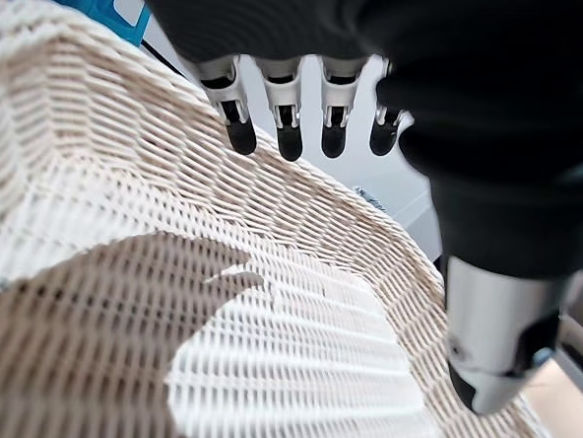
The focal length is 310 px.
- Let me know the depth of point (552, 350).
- Estimated at 67 mm.
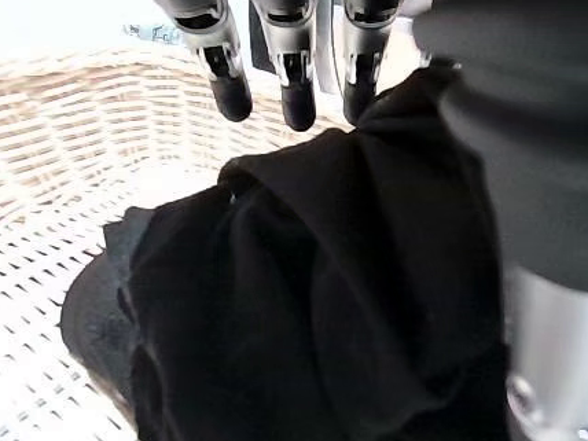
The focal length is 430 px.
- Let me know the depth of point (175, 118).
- Estimated at 274 mm.
